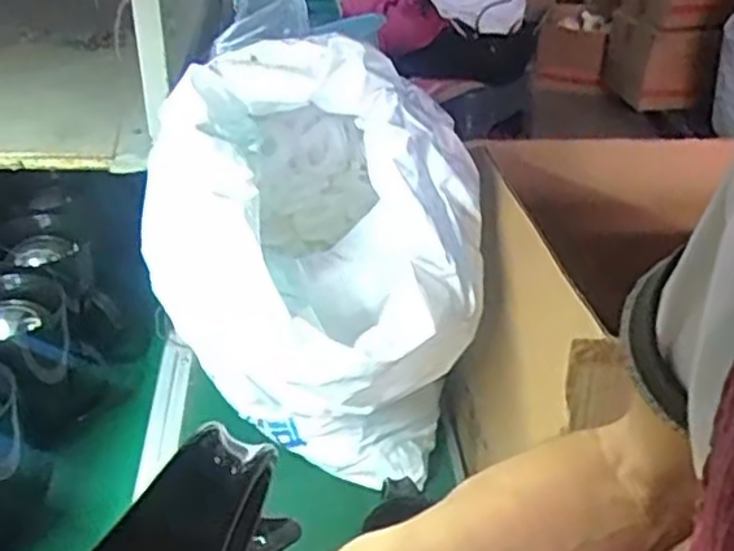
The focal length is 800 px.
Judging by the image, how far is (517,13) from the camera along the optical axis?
1.953 metres

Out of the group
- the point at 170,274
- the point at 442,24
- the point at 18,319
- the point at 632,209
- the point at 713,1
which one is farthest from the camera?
the point at 713,1

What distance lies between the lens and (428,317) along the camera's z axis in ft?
2.387

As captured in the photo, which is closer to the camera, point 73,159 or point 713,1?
point 73,159

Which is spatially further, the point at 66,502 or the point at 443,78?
the point at 443,78

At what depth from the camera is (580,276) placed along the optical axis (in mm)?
964

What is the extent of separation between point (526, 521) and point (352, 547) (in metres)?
0.093

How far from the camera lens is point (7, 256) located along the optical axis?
3.061 ft

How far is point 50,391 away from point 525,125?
1606 mm

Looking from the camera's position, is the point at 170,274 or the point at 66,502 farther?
the point at 66,502

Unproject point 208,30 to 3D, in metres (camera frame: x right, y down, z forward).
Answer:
(-0.297, -0.460, 1.491)

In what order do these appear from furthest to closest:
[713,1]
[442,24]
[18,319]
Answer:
[713,1] → [442,24] → [18,319]

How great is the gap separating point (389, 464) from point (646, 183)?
1.455ft

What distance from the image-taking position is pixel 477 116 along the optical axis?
202.0 cm

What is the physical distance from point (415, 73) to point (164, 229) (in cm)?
126.8

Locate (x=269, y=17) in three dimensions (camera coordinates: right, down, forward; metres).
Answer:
(-0.176, -0.466, 1.441)

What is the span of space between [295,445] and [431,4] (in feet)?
4.358

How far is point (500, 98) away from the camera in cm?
205.8

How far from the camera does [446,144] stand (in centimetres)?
86.7

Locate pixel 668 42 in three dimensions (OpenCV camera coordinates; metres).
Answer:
(0.953, -0.739, 2.582)

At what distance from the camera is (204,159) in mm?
735

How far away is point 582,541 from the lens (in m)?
0.424

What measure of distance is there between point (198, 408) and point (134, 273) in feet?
0.632
